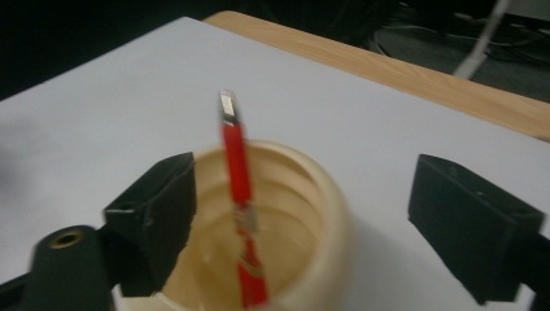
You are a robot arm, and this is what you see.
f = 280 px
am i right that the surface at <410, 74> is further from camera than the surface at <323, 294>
Yes.
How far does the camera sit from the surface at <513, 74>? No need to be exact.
136 centimetres.
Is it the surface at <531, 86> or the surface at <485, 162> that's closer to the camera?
The surface at <485, 162>.
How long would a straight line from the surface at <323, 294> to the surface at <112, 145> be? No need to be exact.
28 centimetres.
